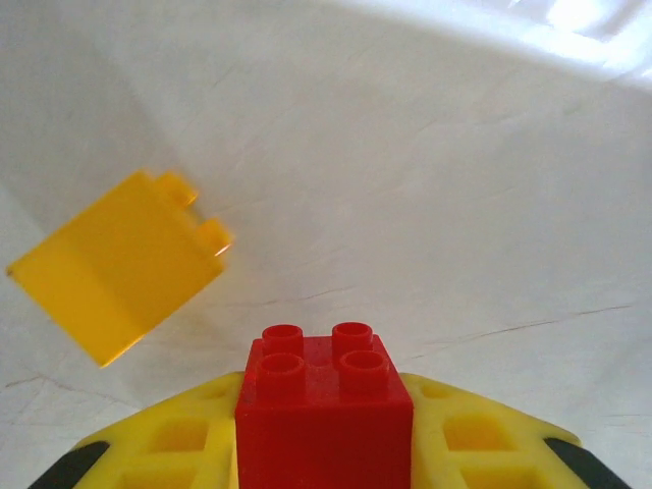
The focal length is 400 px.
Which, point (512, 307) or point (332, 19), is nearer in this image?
point (332, 19)

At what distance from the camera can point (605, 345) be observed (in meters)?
0.167

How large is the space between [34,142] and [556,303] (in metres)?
0.191

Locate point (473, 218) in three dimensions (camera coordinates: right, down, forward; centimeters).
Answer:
(5.7, -1.0, 14.7)

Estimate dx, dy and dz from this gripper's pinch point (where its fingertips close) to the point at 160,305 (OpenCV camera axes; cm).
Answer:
(-4.0, -2.1, 0.4)

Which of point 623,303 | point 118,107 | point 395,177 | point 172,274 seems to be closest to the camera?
point 172,274

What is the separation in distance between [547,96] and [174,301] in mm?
148

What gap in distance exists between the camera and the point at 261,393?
73 millimetres

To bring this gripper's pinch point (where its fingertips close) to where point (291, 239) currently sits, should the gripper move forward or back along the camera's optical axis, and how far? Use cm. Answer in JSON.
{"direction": "forward", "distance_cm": 4.1}

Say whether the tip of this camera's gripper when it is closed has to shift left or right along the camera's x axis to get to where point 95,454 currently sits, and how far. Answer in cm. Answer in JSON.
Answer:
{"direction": "left", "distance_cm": 3.4}

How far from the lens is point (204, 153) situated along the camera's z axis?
125 mm

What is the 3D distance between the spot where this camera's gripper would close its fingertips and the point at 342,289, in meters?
0.051

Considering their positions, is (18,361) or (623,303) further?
(623,303)

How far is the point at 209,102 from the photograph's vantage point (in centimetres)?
12.4

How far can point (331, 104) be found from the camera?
0.132 metres

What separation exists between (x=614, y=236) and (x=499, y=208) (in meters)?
0.056

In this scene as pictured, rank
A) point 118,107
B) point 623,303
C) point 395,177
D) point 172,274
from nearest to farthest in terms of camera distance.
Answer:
point 172,274 < point 118,107 < point 395,177 < point 623,303

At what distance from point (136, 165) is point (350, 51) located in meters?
0.078

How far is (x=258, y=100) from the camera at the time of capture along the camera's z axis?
0.127 metres

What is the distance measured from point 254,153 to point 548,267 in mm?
121

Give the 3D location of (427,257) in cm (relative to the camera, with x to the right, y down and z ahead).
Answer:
(3.9, 0.4, 14.5)

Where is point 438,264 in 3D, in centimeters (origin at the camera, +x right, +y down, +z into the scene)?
(4.3, 0.7, 14.6)

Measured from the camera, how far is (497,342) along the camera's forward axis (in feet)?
0.510

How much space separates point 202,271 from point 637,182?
0.173m

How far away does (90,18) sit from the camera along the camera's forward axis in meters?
0.115

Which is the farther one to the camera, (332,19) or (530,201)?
(530,201)

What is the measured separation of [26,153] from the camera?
115mm
